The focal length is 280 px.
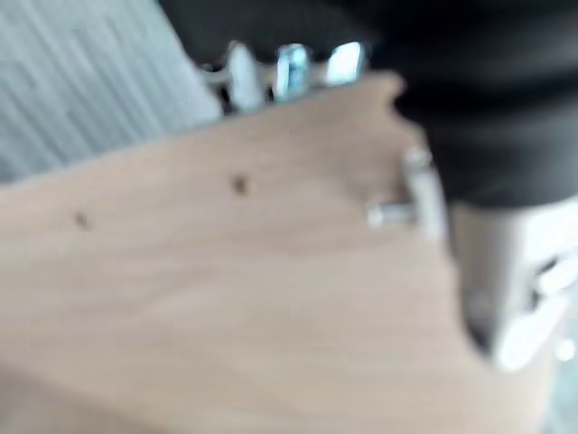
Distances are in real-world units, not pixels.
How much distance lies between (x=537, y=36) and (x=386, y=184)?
215 millimetres

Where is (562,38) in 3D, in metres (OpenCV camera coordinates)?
(0.077, -0.056, 0.079)

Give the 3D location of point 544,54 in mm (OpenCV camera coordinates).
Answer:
(74, -53, 83)

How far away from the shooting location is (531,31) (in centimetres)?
8.0

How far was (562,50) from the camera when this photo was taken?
0.266ft

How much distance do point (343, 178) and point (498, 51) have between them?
0.691 ft

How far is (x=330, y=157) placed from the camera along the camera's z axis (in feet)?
0.946

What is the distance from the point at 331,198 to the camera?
0.306 metres

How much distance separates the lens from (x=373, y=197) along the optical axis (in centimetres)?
30.0

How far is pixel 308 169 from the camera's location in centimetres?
29.6

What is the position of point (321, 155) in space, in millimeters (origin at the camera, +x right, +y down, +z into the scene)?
(27, -80, 288)

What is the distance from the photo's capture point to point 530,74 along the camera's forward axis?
8.7 centimetres

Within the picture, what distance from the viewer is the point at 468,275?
0.148 metres

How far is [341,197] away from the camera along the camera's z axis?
0.305 meters
